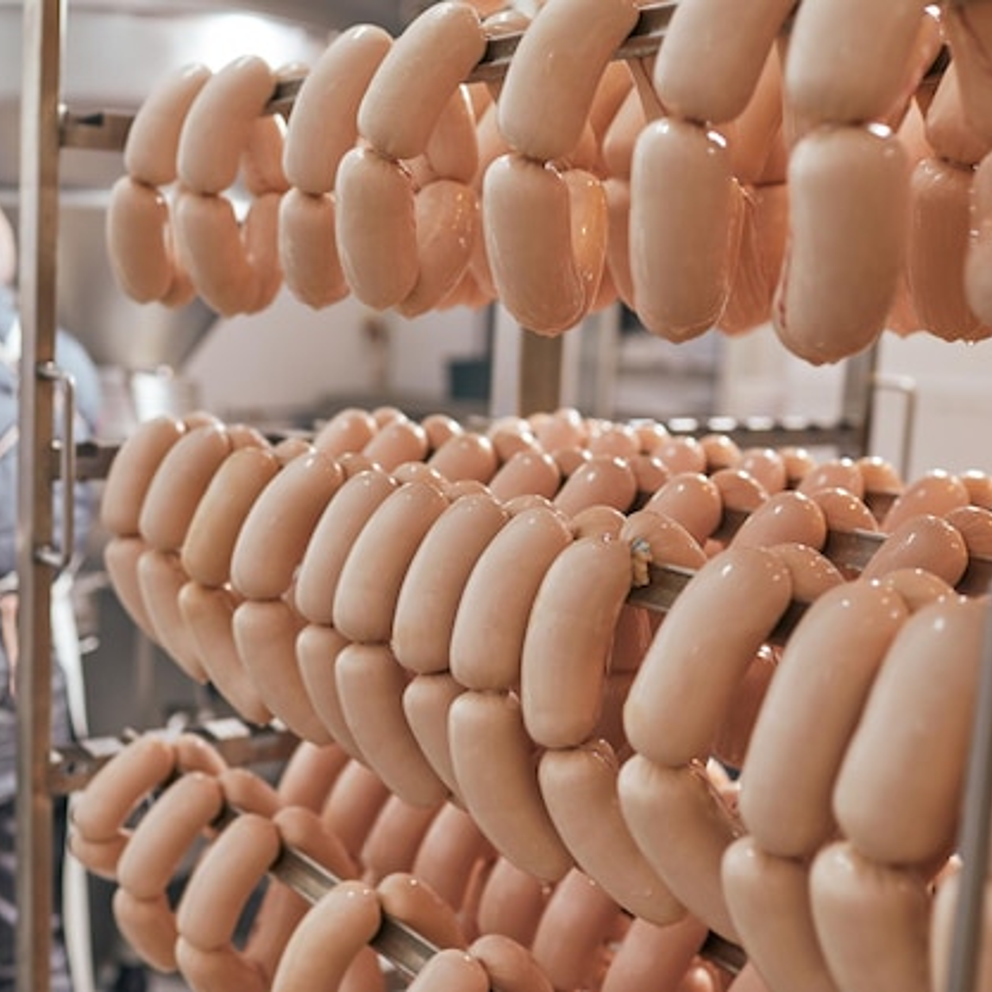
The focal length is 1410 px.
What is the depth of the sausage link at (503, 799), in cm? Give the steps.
Edge pixels: (472, 692), (535, 878)
Real size ~ 10.2 cm
Size in pixels = sqrt((535 - 472)**2 + (878 - 692)**2) = 196 px
Distance = focal length * real size / size in pixels = 1410 * 10.2 / 196 = 73.4 cm
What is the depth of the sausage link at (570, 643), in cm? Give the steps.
Edge pixels: (595, 537), (545, 749)
Real size ~ 10.5 cm
Size in pixels = sqrt((595 - 545)**2 + (749 - 537)**2) = 218 px
Distance = focal length * real size / size in pixels = 1410 * 10.5 / 218 = 67.9 cm
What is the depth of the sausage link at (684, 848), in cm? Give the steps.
Edge pixels: (628, 758), (736, 940)
Real size ~ 9.5 cm
Size in pixels = sqrt((736 - 628)**2 + (940 - 758)**2) = 212 px
Distance = focal length * real size / size in pixels = 1410 * 9.5 / 212 = 63.2 cm
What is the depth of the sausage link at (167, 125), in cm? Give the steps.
Edge pixels: (191, 63), (148, 186)
Real size ~ 9.0 cm
Size in pixels = sqrt((191 - 148)**2 + (186 - 63)**2) = 130 px
Distance = focal length * real size / size in pixels = 1410 * 9.0 / 130 = 97.6 cm
